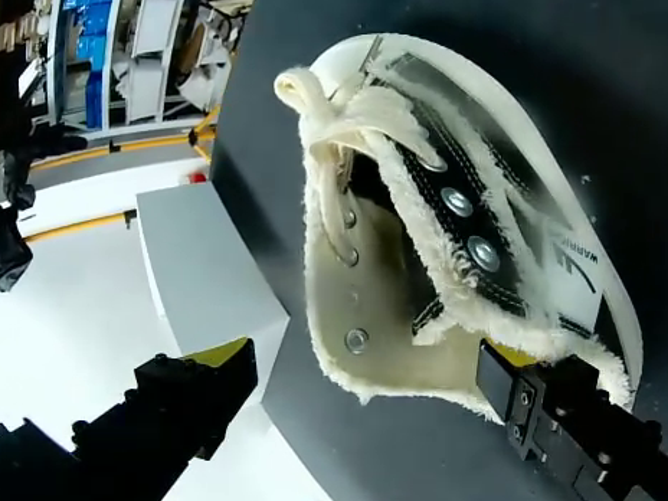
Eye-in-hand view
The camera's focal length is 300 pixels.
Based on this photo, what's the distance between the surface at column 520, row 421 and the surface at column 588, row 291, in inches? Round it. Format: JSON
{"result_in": 2}
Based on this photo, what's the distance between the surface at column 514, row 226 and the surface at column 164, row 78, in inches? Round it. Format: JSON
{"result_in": 87}
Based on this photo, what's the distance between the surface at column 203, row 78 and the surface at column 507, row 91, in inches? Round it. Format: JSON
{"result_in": 90}
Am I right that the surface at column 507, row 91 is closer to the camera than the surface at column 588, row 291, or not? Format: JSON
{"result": false}
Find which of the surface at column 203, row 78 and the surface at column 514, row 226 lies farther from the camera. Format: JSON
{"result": "surface at column 203, row 78"}
